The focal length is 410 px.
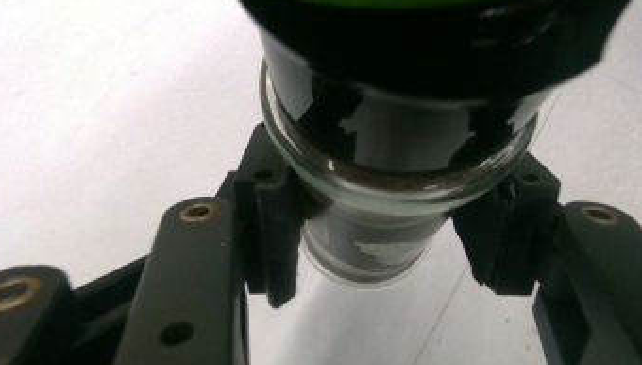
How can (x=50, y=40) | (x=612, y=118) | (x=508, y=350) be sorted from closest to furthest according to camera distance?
(x=508, y=350)
(x=612, y=118)
(x=50, y=40)

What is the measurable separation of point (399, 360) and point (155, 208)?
4.94 inches

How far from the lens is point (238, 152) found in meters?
0.203

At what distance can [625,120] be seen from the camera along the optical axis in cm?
20.7

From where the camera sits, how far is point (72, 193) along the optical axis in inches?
7.66

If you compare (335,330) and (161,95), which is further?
(161,95)

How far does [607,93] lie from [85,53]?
0.283 m

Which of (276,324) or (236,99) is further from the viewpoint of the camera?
(236,99)

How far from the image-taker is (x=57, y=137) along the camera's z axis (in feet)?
0.679

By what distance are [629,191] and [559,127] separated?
46 mm

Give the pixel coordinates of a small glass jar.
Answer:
[393, 178]

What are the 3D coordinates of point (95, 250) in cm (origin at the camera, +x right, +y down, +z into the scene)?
(-9.7, 3.0, 18.4)

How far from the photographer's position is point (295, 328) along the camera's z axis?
169mm

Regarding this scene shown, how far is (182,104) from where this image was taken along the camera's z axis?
214mm

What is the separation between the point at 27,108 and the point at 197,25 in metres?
0.095

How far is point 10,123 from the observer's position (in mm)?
210

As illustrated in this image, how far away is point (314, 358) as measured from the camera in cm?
16.4

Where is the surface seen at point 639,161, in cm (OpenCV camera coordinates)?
(16.2, -1.1, 19.7)
